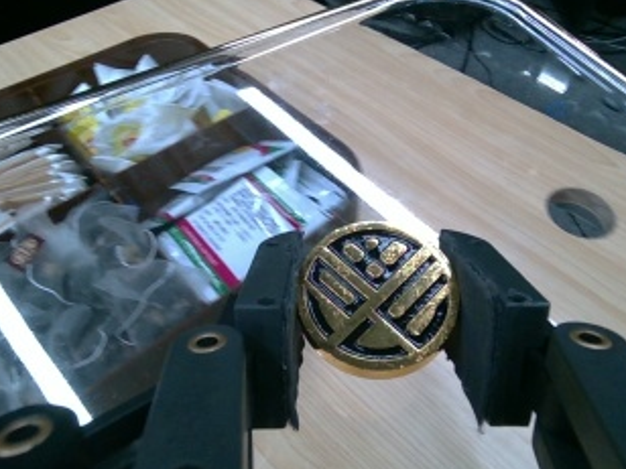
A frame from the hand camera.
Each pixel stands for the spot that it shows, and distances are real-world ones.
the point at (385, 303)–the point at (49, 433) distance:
5.3 cm.
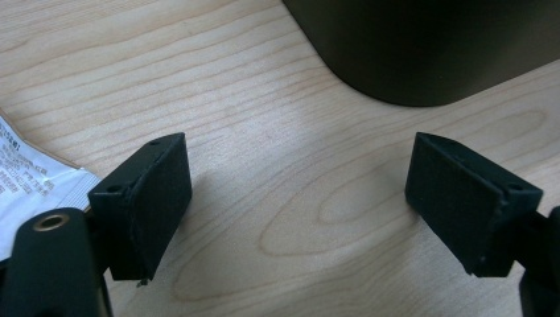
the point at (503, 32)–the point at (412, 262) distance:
7.5 cm.
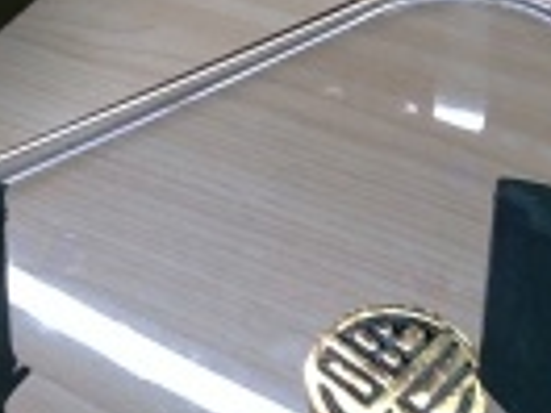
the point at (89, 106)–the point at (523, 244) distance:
19.4 cm.
